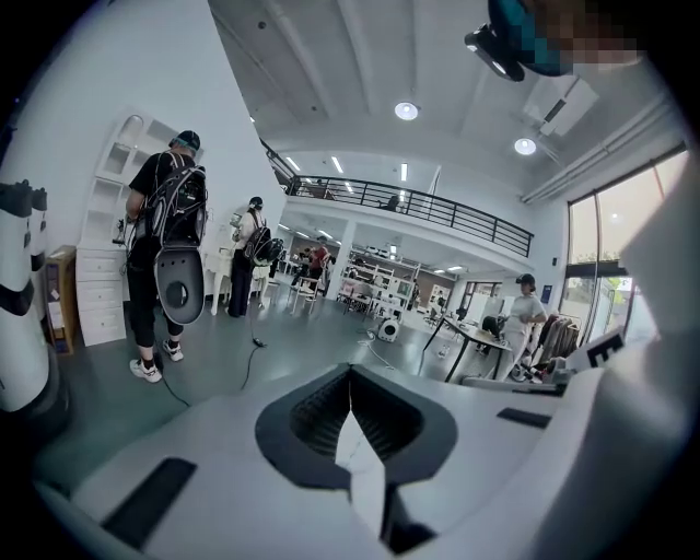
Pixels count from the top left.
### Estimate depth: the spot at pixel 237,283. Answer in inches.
80.5 in

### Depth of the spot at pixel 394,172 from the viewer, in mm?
6435 mm

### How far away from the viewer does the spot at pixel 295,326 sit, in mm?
2502 mm

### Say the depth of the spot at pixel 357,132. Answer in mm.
4821 mm

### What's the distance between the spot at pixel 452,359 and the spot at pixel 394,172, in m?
7.398 m

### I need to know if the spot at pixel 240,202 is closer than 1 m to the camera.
No

